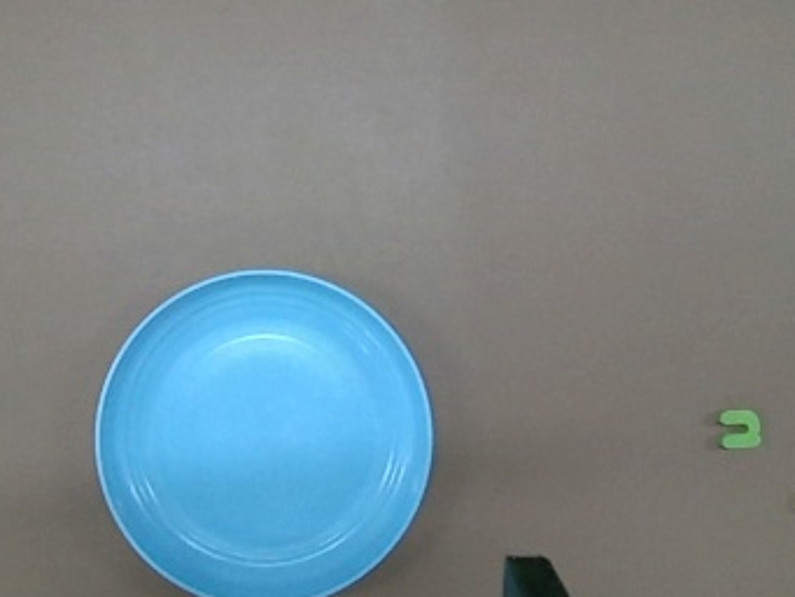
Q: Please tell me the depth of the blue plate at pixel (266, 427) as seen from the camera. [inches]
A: 21.7 in
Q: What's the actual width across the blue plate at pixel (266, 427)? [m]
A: 0.199 m
